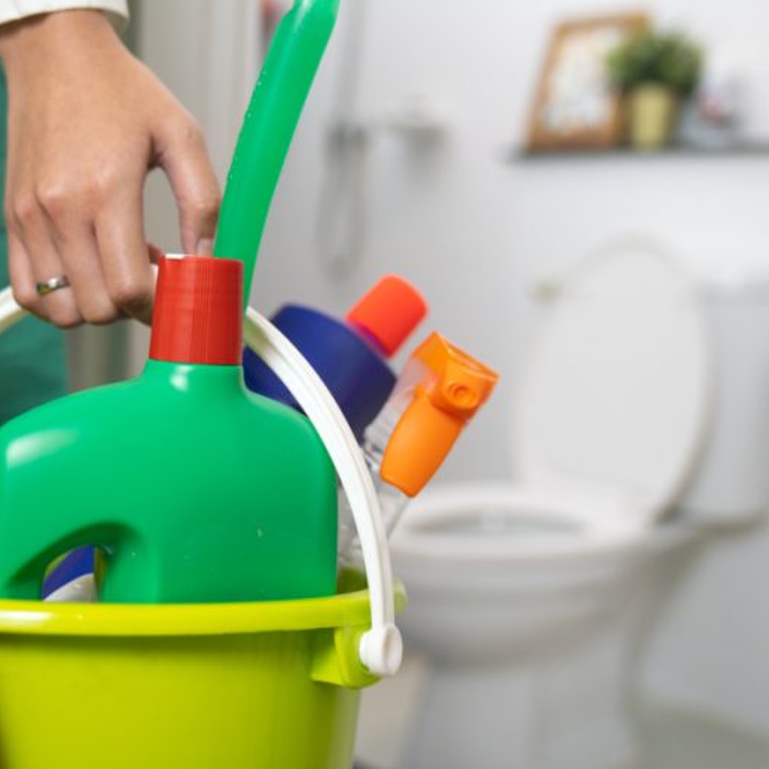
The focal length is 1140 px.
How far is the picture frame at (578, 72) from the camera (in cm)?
193.5
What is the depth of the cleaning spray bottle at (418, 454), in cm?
46.3
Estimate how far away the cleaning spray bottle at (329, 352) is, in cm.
53.1
